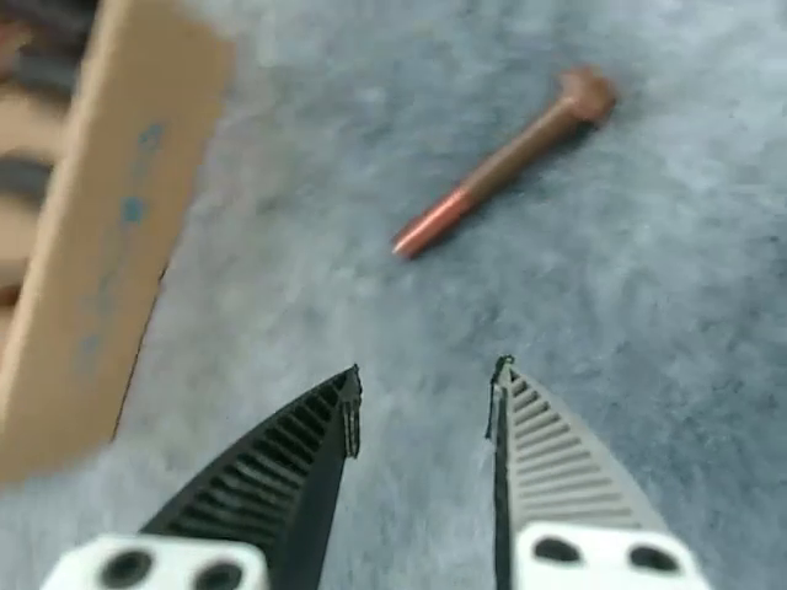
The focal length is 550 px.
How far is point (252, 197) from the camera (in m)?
0.191
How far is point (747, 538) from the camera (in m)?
0.157
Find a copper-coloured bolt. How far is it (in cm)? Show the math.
Pixel: (504, 161)
Opposite edges: (429, 245), (604, 77)
Span in pixels = √((604 − 429)² + (245 − 77)²) = 243 px
Real span ≈ 6.8 cm
Depth = focal length × real span ÷ span in pixels = 550 × 6.8 ÷ 243 = 15.4 cm
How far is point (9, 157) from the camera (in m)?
0.198
